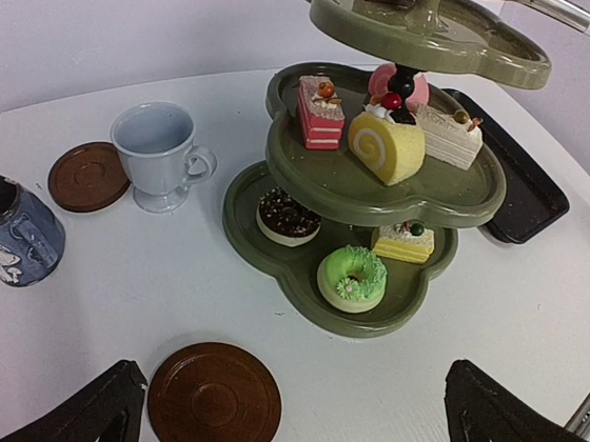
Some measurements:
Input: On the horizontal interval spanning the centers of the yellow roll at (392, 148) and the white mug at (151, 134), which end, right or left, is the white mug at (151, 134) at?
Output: left
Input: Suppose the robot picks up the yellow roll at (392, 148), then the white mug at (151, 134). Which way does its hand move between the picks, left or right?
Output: left
